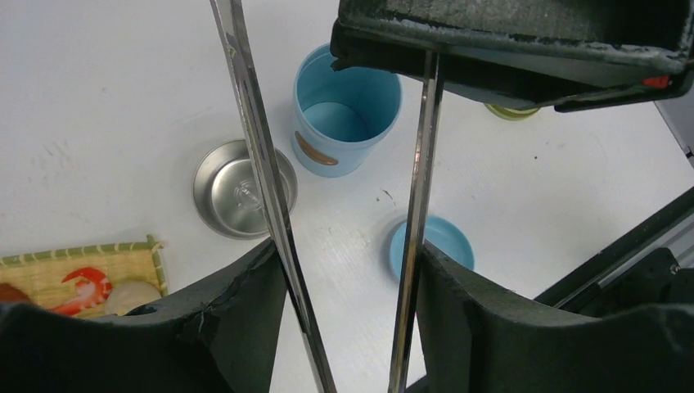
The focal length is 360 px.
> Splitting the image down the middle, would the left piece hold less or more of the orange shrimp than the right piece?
More
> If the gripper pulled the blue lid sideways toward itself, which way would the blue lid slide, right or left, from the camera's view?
Left
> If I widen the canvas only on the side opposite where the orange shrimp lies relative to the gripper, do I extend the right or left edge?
Right
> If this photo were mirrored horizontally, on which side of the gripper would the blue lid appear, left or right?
Left
